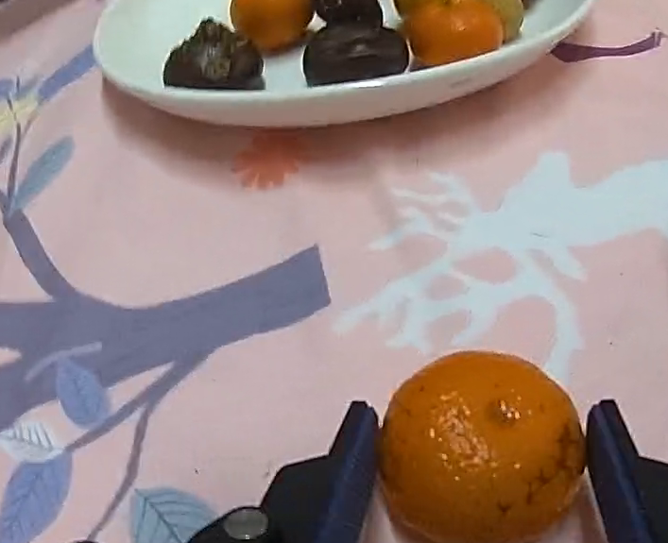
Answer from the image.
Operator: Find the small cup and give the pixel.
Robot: I can't answer that: there isn't a small cup in the photo.
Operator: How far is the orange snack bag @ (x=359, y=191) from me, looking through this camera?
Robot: I can't answer that: there isn't an orange snack bag in the photo.
Operator: Point to a white oval plate, then give the depth in millimetres.
Robot: (x=338, y=99), 188 millimetres
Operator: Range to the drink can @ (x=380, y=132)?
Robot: This photo doesn't show any drink can.
